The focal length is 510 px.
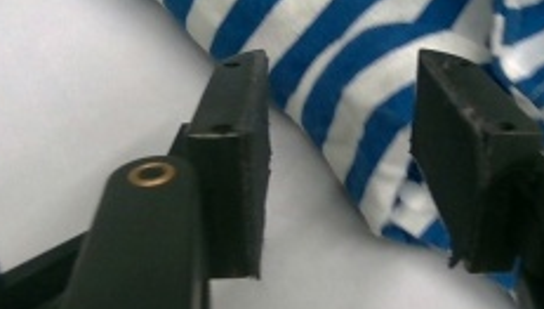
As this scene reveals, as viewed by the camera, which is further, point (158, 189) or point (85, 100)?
point (85, 100)

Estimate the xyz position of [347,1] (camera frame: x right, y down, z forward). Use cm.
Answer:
(2.0, -4.1, 13.3)

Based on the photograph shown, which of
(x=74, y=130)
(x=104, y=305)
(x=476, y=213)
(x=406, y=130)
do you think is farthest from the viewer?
(x=74, y=130)

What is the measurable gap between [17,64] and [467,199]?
124mm

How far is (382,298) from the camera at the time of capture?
13.2cm

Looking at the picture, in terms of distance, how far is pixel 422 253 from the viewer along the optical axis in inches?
5.40

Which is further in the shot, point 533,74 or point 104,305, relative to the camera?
point 533,74

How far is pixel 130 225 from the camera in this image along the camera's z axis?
0.217 ft

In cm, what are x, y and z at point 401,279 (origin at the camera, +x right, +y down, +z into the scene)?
(3.4, 3.3, 13.4)

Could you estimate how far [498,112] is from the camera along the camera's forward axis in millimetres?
79

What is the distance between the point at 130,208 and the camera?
0.07 m

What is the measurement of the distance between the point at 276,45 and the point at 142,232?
3.21 inches

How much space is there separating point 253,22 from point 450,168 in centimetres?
7.1

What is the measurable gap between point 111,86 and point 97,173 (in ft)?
0.08

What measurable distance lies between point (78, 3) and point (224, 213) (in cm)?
10.3

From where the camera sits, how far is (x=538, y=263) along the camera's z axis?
2.90 inches

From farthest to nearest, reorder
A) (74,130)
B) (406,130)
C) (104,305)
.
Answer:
1. (74,130)
2. (406,130)
3. (104,305)

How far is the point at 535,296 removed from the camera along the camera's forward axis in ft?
0.24

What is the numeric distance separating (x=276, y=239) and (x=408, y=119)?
1.81 inches

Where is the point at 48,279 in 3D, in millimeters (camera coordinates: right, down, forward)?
(-29, 16, 71)

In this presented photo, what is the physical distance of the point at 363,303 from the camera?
5.13 inches

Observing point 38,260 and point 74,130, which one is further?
point 74,130

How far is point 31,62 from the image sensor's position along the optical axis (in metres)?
0.15
